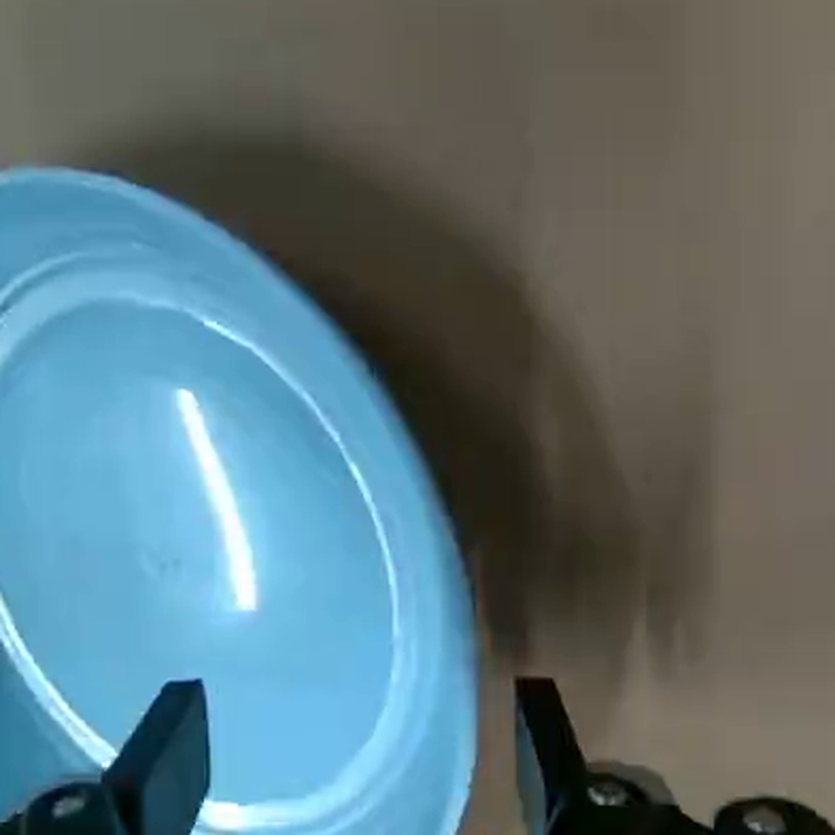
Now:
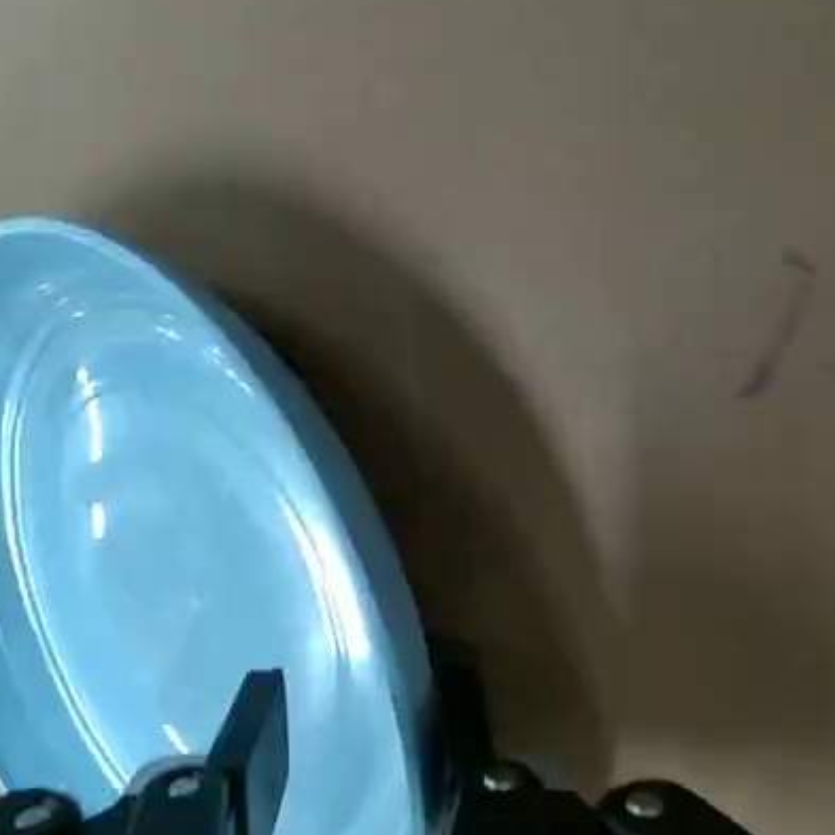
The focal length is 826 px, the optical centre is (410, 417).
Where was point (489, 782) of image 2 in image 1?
on the gripper
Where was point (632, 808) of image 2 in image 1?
on the gripper
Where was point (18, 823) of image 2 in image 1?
on the gripper
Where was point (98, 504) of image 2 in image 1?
out of view
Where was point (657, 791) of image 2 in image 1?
on the gripper
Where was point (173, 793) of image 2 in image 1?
on the gripper
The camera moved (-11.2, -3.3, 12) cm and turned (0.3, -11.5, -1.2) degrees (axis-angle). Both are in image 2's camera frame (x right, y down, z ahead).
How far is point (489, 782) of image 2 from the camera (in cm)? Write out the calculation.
Same point in image 1: it moves with the camera, so can't triangulate
Depth by eye ≈ 10.6 cm
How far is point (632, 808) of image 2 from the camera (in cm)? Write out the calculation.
Same point in image 1: it moves with the camera, so can't triangulate
Depth by eye ≈ 10.1 cm
